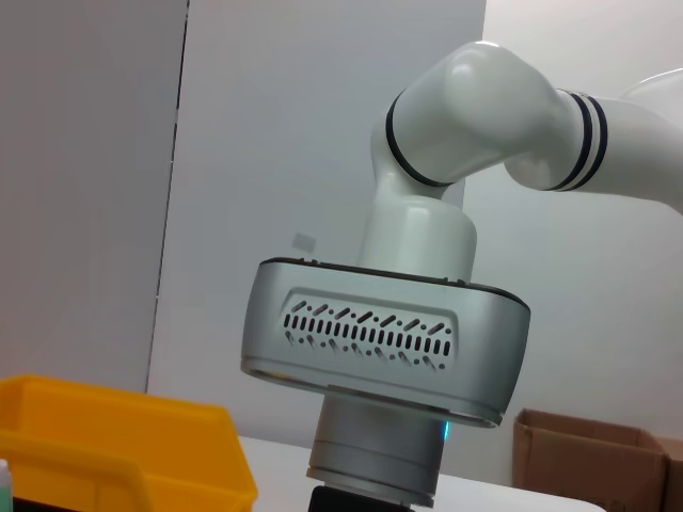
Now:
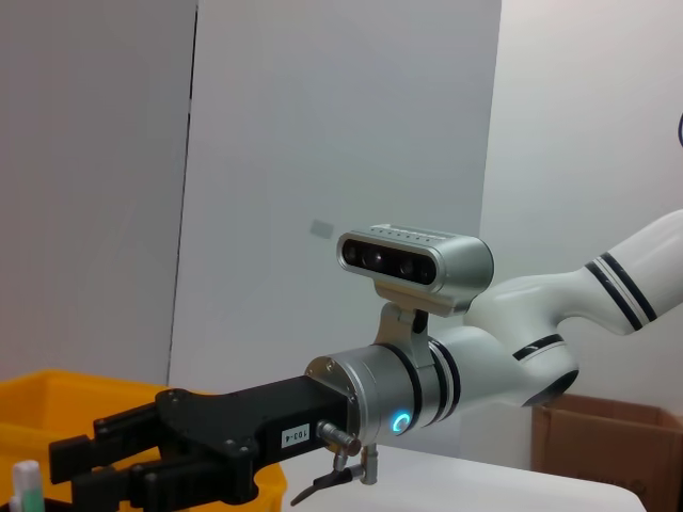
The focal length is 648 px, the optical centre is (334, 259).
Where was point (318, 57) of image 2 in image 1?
[305, 73]
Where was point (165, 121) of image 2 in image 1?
[153, 131]
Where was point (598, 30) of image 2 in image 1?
[586, 54]
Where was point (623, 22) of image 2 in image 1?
[611, 48]
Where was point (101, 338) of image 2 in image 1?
[81, 345]
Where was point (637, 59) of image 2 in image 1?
[624, 84]
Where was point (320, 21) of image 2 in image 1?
[308, 39]
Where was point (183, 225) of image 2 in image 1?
[167, 235]
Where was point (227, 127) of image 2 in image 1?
[214, 139]
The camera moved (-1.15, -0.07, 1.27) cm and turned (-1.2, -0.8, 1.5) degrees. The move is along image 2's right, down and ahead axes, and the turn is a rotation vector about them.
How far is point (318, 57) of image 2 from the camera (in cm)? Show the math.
In image 1: (305, 73)
Lens distortion: small
With the camera's turn undone = (305, 73) rotated by (1.2, 0.8, -1.5) degrees = (309, 59)
Shift in x = 309 - 318 = -9 px, too small to triangulate
Estimated depth ~ 85.2 cm
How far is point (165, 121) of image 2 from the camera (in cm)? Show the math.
In image 1: (153, 131)
Lens distortion: small
With the camera's turn undone = (153, 131) rotated by (1.2, 0.8, -1.5) degrees = (159, 122)
Shift in x = 159 - 165 = -6 px, too small to triangulate
Estimated depth ~ 82.2 cm
